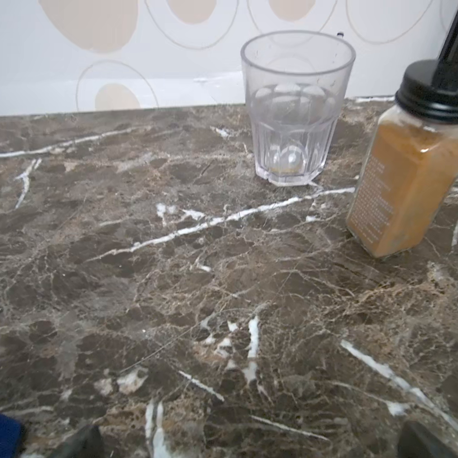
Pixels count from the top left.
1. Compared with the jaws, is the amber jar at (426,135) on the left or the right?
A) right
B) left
A
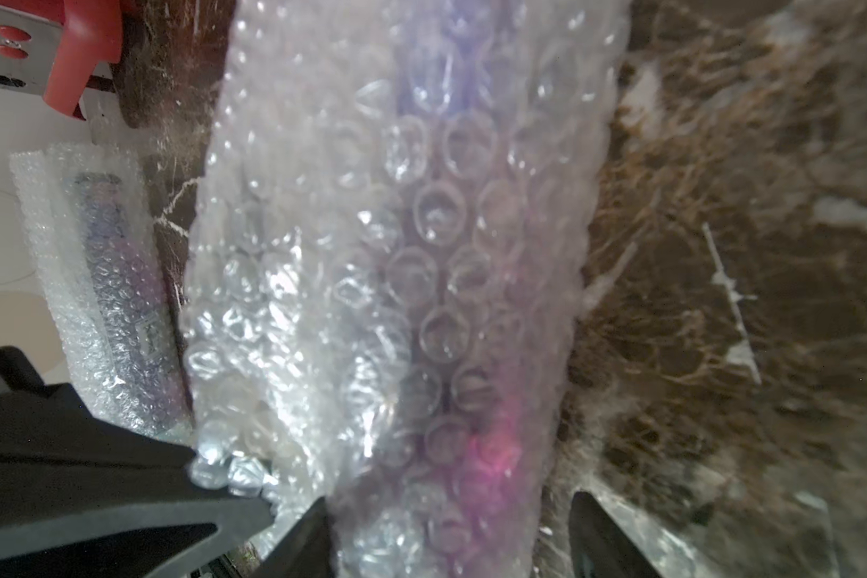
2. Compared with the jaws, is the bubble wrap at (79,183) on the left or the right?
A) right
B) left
B
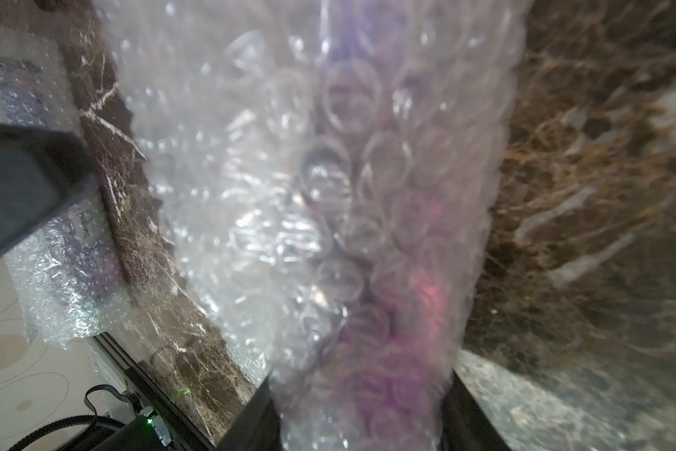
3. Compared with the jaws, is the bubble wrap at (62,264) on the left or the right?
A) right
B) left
B
